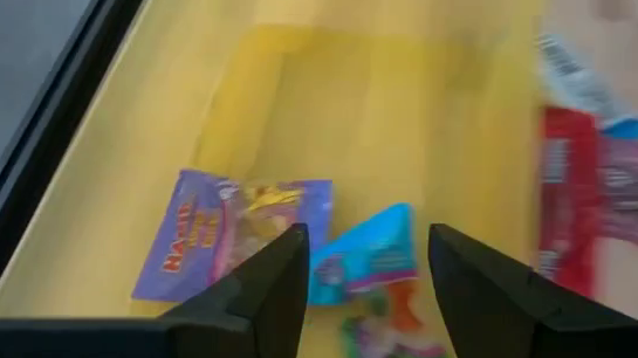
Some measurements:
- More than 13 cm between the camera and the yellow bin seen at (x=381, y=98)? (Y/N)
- Y
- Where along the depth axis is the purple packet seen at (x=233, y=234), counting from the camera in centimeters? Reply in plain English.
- Around 19.2 cm.
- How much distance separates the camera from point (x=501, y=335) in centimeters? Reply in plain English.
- It's about 6.7 cm away.
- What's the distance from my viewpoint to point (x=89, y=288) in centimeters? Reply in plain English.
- It's about 20.6 cm away.
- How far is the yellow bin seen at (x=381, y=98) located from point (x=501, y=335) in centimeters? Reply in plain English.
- Estimated: 17.5 cm.
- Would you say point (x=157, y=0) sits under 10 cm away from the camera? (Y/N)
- N
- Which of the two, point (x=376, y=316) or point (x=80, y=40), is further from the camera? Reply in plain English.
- I think point (x=80, y=40).
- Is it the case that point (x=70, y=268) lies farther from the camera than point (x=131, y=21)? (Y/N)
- N
